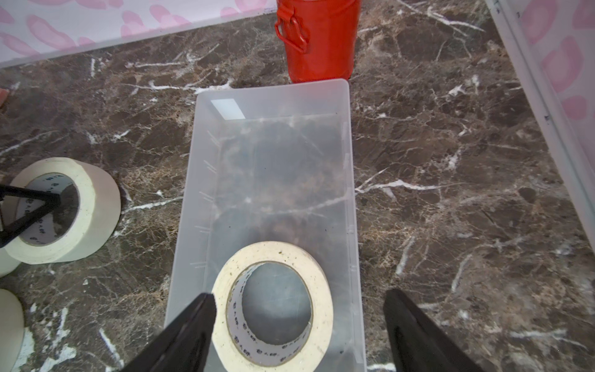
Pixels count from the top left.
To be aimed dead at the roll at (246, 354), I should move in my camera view down.
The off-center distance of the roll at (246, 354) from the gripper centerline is 4.3 centimeters to the left.
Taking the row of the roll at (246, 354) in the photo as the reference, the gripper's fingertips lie above it.
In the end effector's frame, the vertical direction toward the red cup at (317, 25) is up.
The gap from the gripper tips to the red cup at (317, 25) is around 22.5 centimeters.
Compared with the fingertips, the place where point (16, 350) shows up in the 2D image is lower.
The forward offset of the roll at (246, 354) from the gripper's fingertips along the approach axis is 3.9 centimeters.
